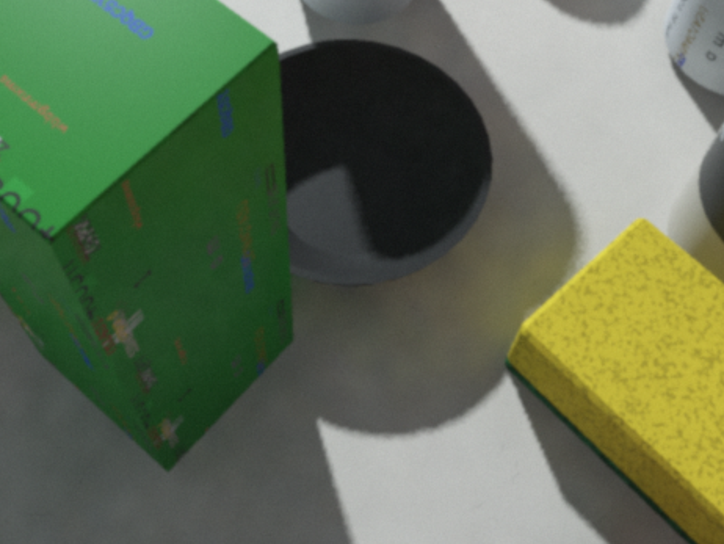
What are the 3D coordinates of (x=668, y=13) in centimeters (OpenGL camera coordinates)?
(14.1, 11.9, -46.5)

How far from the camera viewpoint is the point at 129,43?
0.23 m

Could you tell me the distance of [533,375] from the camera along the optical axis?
38.5 centimetres

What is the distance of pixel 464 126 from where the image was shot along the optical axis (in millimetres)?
417

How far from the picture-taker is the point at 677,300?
37.5 cm

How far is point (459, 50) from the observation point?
1.531 feet

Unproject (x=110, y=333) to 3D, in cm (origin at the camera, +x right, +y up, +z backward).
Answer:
(-6.4, -1.5, -25.9)

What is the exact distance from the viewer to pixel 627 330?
0.37m

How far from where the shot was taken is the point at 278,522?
0.37m

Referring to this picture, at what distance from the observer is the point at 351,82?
434mm

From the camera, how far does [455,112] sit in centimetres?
42.0
